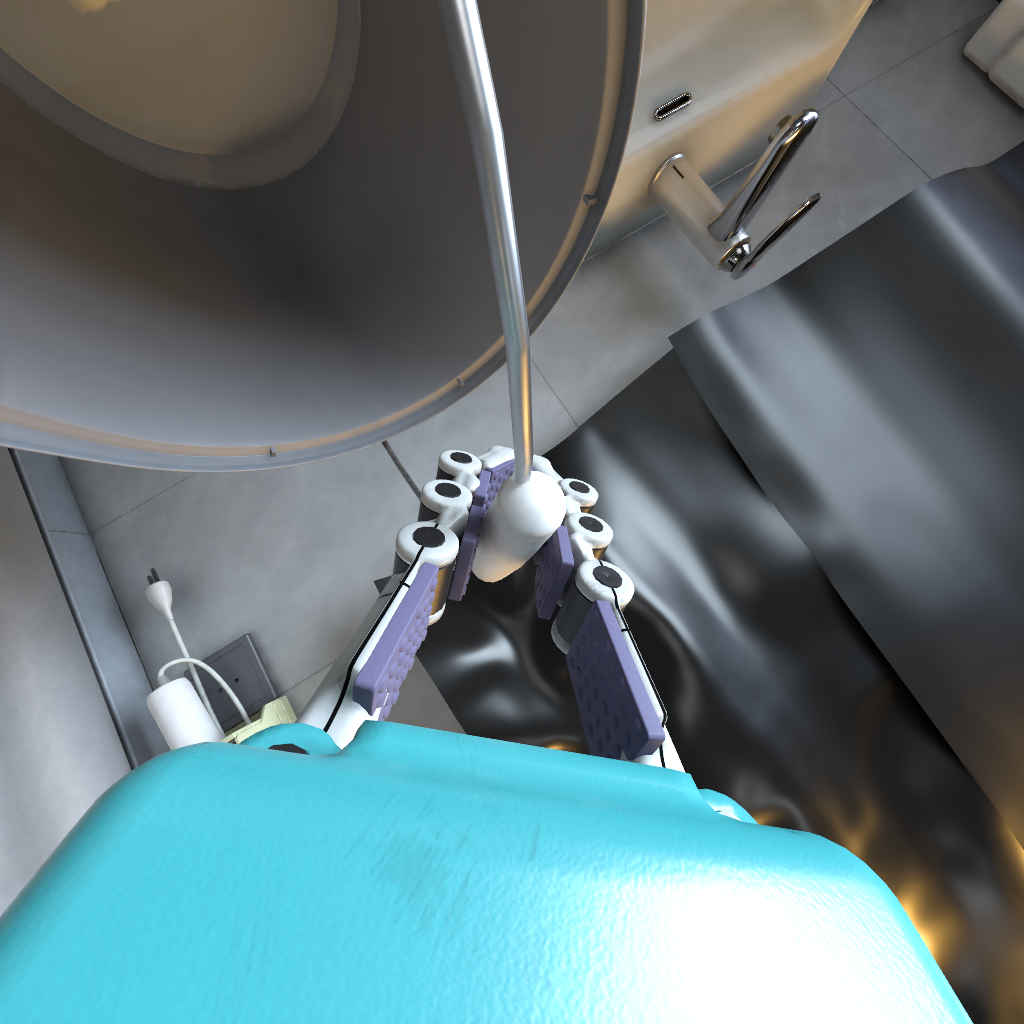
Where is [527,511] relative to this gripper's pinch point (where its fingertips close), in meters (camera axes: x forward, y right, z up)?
(-0.058, 0.003, -0.008)

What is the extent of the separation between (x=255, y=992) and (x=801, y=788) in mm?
472

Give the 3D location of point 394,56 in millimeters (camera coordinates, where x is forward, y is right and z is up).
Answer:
(247, -75, 291)

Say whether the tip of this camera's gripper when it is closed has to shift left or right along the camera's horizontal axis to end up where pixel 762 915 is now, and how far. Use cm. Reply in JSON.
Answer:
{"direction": "right", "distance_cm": 2.3}

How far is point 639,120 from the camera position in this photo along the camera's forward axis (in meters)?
0.413

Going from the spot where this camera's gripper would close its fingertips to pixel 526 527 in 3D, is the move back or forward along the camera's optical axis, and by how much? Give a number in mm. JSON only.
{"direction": "back", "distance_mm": 56}

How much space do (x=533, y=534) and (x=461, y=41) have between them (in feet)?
0.258

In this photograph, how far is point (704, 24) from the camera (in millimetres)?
408

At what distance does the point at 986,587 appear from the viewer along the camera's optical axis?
15.66 inches

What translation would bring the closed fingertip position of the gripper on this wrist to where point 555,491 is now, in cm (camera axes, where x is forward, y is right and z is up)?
(-5.4, 1.0, -0.3)

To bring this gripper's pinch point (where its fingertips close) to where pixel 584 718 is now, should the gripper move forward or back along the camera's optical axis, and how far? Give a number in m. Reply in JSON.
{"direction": "back", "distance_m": 0.063}

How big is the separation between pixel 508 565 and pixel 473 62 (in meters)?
0.106

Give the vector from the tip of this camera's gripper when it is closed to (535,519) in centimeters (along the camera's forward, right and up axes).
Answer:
(-5.7, 0.5, -1.0)

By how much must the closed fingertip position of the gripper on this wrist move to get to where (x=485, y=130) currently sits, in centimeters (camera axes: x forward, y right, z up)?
(-10.0, -0.4, 4.0)

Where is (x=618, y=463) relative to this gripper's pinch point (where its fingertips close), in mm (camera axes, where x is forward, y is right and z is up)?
(286, 120, 46)

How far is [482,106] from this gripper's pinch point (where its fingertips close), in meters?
0.110

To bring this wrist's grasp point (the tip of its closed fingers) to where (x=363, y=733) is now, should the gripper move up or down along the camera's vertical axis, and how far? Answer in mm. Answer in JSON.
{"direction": "down", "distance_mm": 34}

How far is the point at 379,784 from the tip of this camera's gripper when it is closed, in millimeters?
118

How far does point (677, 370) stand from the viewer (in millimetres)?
440

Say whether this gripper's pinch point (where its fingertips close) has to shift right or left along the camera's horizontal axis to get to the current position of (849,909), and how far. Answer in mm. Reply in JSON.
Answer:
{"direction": "right", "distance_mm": 33}
